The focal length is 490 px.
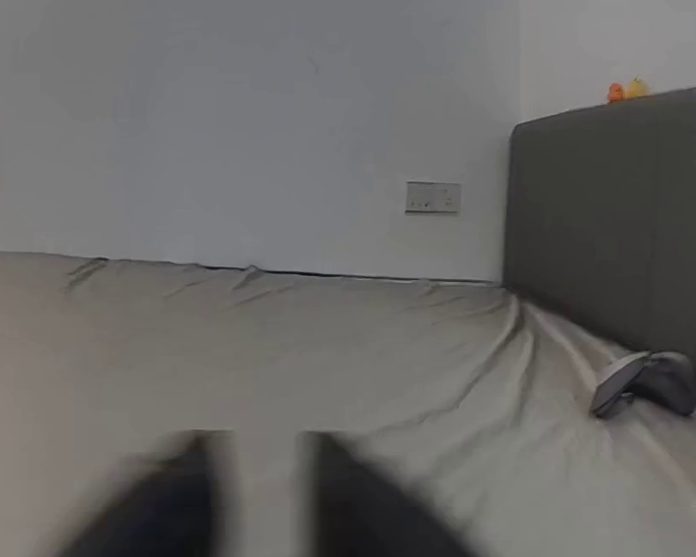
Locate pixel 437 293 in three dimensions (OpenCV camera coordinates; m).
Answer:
(0.245, 0.043, 1.322)

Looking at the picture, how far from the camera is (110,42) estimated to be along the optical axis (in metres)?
1.261

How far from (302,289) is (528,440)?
31.27 inches

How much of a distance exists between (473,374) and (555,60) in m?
0.942

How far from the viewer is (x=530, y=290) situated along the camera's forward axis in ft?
4.295

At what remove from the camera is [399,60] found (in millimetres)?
1379

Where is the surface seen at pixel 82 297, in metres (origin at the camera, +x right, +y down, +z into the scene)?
(-0.603, 0.054, 1.005)

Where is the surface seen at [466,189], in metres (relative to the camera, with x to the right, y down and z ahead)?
(0.373, -0.269, 1.484)

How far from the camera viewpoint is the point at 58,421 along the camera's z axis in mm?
503

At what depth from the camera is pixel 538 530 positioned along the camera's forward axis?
15.93 inches

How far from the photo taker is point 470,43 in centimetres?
138.6

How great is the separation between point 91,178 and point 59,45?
458 mm

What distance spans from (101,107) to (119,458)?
1223 mm

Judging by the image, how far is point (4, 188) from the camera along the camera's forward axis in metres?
1.312

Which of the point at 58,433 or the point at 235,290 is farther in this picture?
the point at 235,290

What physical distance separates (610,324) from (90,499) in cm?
94.6

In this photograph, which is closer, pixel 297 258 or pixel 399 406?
pixel 399 406

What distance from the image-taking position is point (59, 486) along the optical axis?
0.392 m

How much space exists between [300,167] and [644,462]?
1179 mm

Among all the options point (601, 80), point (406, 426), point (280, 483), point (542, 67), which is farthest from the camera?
point (542, 67)

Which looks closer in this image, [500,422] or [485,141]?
[500,422]

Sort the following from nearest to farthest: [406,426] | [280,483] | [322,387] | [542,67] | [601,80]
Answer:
[280,483] < [406,426] < [322,387] < [601,80] < [542,67]

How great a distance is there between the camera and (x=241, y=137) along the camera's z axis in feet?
4.522
